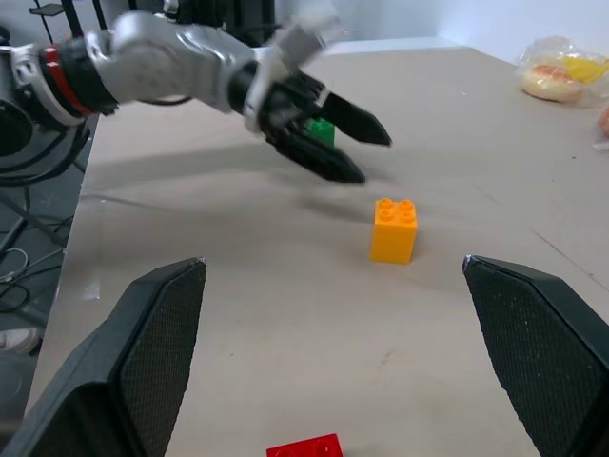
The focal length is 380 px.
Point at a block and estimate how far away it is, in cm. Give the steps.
Position in the image: (394, 230)
Opposite edges: (391, 262), (397, 202)
Size in pixels = sqrt((397 - 391)^2 + (262 - 202)^2) = 60 px
Physical size ≈ 4.7 cm
Depth = focal length * physical size / size in pixels = 380 * 4.7 / 60 = 29.8 cm
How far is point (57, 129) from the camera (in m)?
0.317
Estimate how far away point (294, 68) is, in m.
0.299
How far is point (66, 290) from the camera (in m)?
0.273
